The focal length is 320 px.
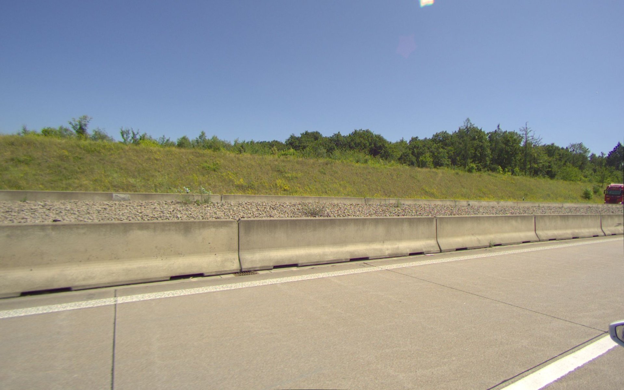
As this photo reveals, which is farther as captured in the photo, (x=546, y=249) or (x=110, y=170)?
(x=110, y=170)

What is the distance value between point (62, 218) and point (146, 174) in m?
25.1

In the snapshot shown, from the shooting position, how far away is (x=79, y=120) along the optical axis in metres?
31.7

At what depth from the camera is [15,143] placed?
2664 cm

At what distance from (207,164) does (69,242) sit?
96.2ft

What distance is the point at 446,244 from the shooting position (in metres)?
9.66

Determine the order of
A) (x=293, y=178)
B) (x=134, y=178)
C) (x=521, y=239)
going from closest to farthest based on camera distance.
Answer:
(x=521, y=239)
(x=134, y=178)
(x=293, y=178)

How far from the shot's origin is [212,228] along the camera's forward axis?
630 cm

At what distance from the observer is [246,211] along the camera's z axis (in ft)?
28.5

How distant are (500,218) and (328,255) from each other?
7.66 metres

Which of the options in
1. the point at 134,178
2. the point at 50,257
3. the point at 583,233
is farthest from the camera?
the point at 134,178

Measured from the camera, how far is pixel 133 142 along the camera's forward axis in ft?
115

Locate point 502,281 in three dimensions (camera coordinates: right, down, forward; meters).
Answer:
(3.44, 1.48, 5.85)

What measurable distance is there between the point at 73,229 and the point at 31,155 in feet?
94.3

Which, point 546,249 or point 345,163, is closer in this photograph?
point 546,249

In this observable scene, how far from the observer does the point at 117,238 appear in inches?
214

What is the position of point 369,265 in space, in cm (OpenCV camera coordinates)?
(121, 145, 709)

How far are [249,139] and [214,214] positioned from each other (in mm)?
62052

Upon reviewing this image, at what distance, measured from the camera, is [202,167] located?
32635mm

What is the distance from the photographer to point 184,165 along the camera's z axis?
105 ft

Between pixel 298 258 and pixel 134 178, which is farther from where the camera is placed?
pixel 134 178

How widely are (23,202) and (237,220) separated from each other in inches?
195

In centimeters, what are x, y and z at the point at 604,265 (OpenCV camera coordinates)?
(691, 156, 764)
